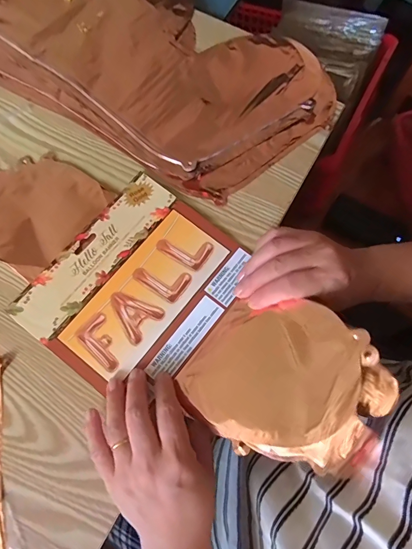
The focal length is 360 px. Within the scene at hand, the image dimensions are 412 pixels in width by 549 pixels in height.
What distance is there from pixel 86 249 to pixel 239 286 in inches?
6.15

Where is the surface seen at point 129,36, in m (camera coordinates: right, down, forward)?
(-0.091, -0.283, 0.445)

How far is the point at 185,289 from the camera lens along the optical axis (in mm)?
350

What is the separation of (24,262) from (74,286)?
0.056 metres

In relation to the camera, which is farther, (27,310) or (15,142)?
(15,142)

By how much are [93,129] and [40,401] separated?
291 millimetres

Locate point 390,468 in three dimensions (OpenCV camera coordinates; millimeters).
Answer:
(116, 122, 225)

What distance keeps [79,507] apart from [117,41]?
49.2 centimetres

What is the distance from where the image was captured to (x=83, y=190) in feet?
1.260

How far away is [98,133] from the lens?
0.410 m

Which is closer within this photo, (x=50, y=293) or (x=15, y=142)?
(x=50, y=293)

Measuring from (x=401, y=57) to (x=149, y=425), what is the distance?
1.861 meters

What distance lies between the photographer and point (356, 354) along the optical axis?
25.4cm

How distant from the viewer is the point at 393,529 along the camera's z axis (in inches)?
7.83

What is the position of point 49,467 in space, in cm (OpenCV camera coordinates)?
(-13.4, 16.6, 30.4)

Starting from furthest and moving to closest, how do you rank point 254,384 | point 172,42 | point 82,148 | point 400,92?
1. point 400,92
2. point 172,42
3. point 82,148
4. point 254,384

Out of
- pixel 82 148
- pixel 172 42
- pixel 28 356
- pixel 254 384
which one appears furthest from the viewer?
pixel 172 42

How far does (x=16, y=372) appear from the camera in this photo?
329mm

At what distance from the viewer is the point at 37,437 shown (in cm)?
31.1

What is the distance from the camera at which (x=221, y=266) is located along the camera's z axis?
359 millimetres

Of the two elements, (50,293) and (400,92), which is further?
(400,92)

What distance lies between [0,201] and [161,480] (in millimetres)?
312

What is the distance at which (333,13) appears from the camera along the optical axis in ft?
2.505
